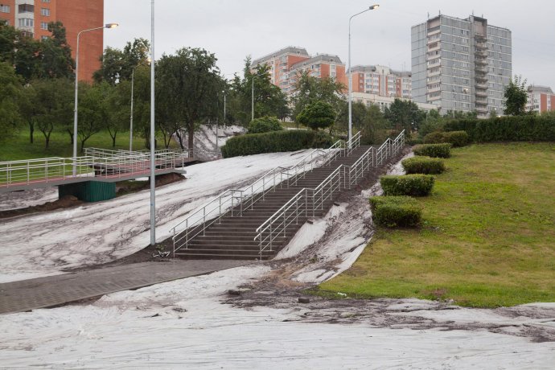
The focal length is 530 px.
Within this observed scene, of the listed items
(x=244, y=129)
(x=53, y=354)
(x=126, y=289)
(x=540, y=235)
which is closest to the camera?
(x=53, y=354)

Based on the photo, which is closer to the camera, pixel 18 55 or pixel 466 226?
pixel 466 226

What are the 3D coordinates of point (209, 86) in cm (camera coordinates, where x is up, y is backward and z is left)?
(857, -4612, 591)

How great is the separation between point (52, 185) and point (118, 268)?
13.5 meters

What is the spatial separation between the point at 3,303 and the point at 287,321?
6.06 metres

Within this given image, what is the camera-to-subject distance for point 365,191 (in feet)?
77.9

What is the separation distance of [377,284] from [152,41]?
42.3 feet

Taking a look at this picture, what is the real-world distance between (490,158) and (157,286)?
2251 cm

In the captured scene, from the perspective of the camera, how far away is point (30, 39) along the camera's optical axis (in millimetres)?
71875

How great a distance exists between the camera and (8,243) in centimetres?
2019

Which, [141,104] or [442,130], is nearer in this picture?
[442,130]

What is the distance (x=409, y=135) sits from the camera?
53500mm

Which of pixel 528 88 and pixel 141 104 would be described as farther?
pixel 141 104

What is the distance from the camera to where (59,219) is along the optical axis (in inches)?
976

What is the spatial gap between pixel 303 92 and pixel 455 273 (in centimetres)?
5442

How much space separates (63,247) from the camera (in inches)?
767

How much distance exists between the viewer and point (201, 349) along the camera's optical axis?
23.2ft

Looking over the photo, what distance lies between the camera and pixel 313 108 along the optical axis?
122 feet

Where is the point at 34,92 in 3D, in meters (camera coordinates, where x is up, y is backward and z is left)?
(8.87, -51.06, 23.43)

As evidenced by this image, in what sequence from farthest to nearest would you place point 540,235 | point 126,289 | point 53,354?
point 540,235
point 126,289
point 53,354

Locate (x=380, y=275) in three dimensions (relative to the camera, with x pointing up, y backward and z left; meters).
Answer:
(-2.36, -13.84, -2.68)

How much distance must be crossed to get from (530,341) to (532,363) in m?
1.20

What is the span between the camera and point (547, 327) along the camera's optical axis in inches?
307
